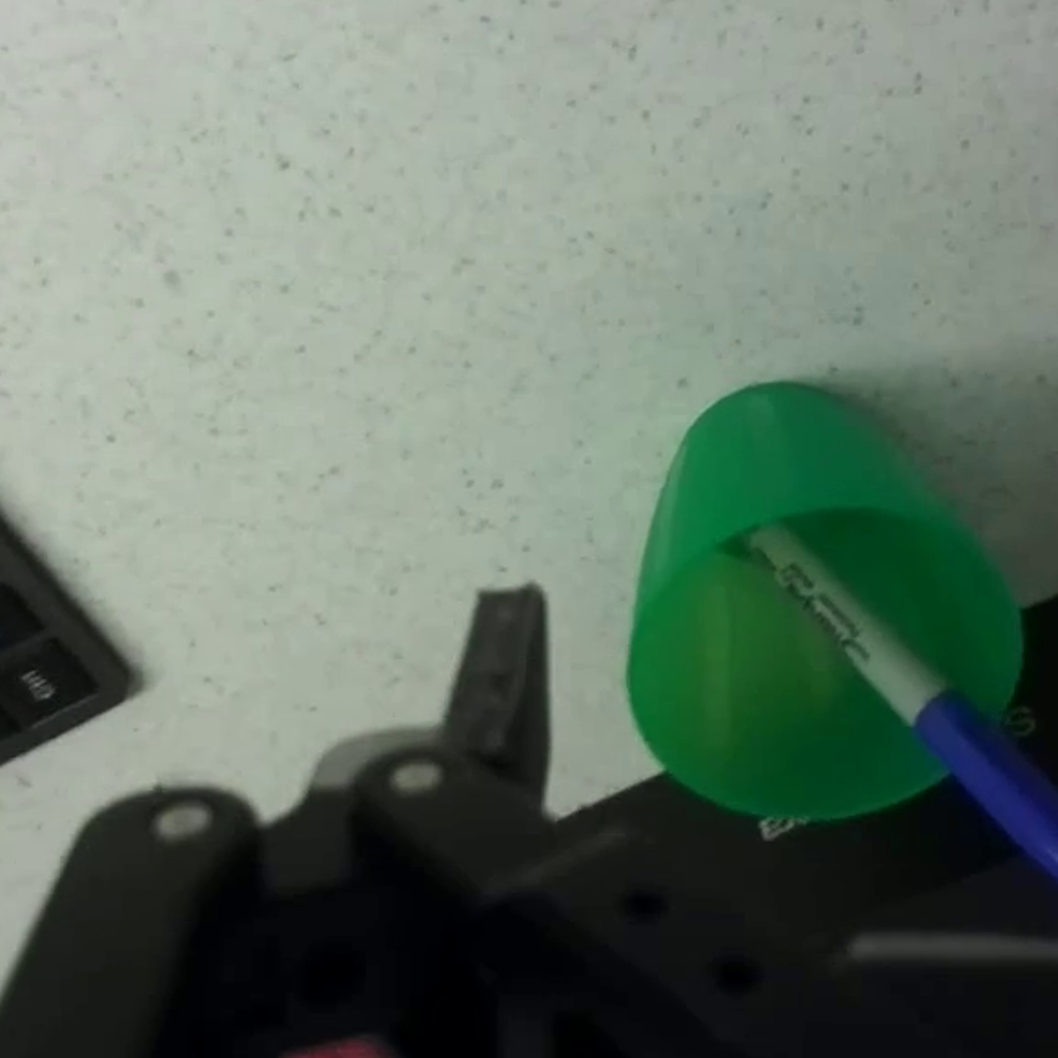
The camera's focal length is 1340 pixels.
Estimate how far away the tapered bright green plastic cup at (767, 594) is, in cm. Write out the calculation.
Real size ≈ 8.4 cm
Edge pixels: (666, 479), (933, 782)
Size in the image = sqrt((933 - 666)^2 + (782 - 479)^2) = 404 px
Depth = focal length * real size / size in the image = 1340 * 8.4 / 404 = 27.9 cm
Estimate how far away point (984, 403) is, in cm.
32.3
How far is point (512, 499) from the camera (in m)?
0.332
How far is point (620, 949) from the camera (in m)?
0.087
